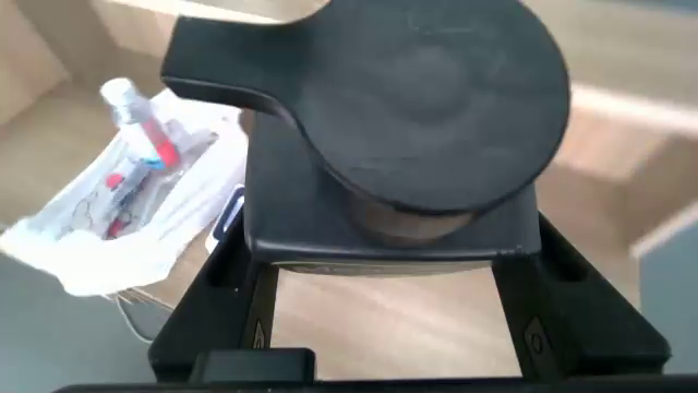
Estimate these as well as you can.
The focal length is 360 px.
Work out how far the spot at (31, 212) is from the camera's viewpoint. 0.591 meters
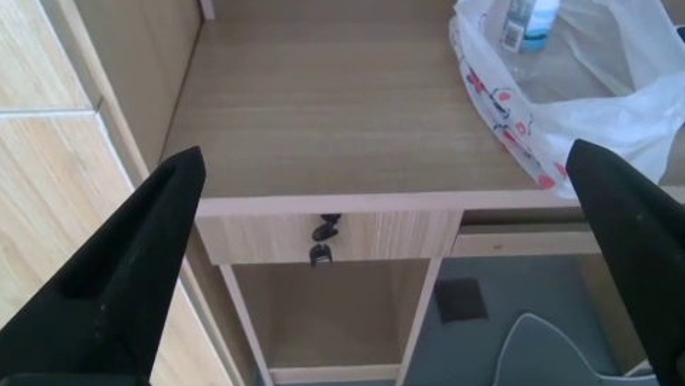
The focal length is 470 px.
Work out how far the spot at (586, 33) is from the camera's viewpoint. 0.592 meters
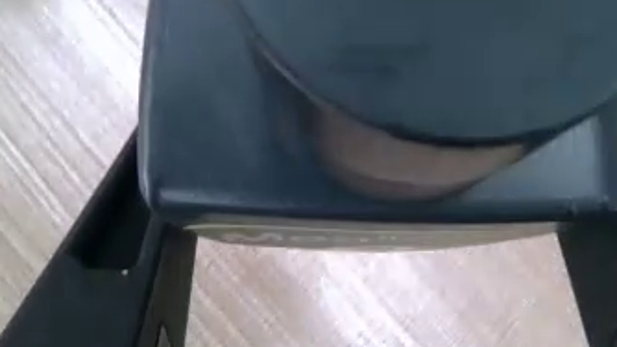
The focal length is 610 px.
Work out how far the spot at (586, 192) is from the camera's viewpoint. 0.079 meters
